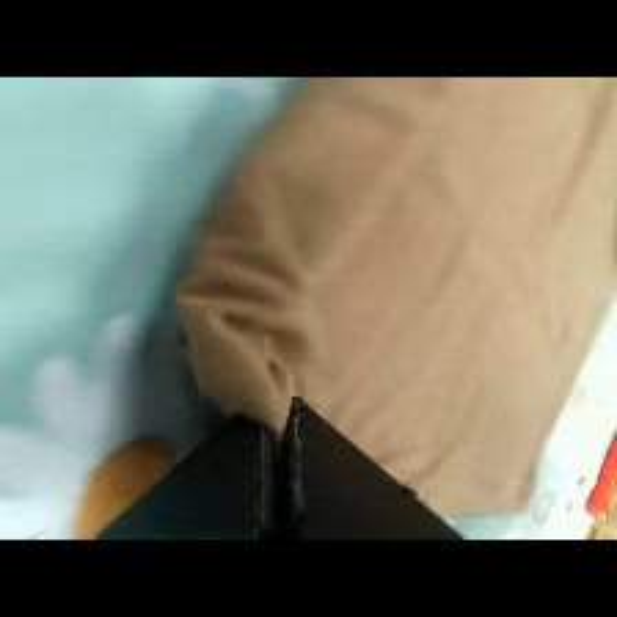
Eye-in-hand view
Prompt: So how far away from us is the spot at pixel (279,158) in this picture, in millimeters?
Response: 201 millimeters

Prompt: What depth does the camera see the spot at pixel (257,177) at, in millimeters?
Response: 198 millimeters

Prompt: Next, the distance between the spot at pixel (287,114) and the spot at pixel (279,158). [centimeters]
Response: 1.3 centimeters

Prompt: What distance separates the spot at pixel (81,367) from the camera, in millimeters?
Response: 172 millimeters

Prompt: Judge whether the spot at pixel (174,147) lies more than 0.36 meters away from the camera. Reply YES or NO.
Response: NO

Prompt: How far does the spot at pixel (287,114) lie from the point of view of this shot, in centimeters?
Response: 20.0 centimeters

